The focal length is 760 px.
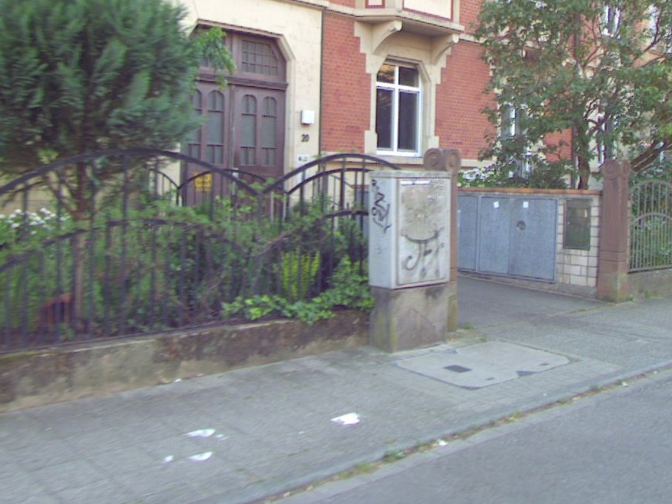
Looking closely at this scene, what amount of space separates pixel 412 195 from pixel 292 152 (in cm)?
743

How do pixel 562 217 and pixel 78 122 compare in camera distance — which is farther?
pixel 562 217

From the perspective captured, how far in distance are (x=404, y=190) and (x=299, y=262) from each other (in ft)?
3.64

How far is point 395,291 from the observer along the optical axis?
653 centimetres

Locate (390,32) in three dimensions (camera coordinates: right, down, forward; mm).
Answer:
(1085, -4165, 14817)

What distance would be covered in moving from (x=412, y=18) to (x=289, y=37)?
287 centimetres

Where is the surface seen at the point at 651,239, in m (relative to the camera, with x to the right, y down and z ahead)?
(4.82, -0.20, 11.86)

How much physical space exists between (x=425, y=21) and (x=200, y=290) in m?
10.8

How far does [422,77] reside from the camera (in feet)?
53.9

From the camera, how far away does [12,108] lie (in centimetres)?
503

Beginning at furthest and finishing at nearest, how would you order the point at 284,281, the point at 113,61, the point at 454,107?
the point at 454,107
the point at 284,281
the point at 113,61

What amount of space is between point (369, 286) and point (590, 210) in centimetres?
428

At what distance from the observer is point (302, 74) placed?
1367 cm

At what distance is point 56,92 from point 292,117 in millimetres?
9097

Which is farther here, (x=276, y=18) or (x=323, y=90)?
(x=323, y=90)

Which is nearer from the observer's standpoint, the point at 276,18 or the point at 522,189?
the point at 522,189

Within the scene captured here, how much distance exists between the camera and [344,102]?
1461 centimetres

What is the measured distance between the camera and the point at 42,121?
518 cm

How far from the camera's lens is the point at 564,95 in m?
10.2

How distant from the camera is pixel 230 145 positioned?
42.7 feet

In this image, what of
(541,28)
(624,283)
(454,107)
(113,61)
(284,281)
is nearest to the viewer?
(113,61)

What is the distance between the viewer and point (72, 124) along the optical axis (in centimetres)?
494

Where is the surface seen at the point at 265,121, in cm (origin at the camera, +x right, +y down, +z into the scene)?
(-128, -228, 1368)
